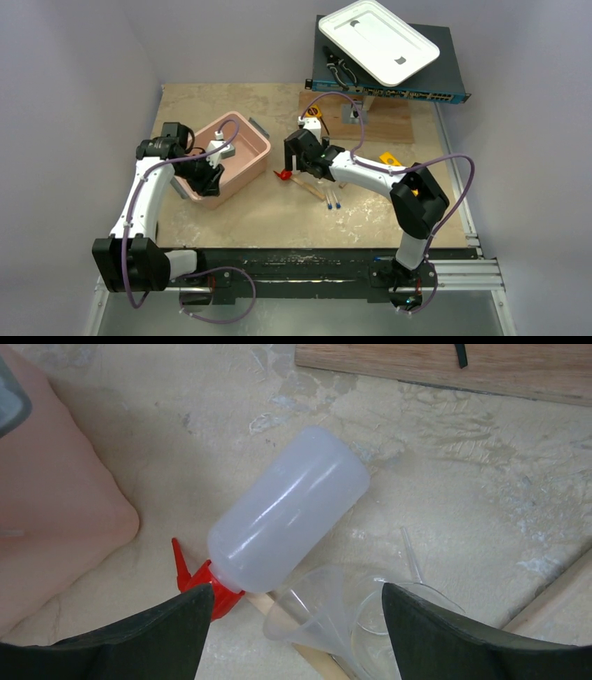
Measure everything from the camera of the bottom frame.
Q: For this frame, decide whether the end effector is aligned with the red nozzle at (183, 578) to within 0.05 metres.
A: no
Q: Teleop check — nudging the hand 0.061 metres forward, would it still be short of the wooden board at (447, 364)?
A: yes
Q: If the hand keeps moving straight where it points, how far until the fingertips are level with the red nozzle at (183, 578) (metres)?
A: about 0.046 metres
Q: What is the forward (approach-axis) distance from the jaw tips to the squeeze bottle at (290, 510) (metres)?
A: about 0.052 metres
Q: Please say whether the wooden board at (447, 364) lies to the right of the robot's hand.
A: yes
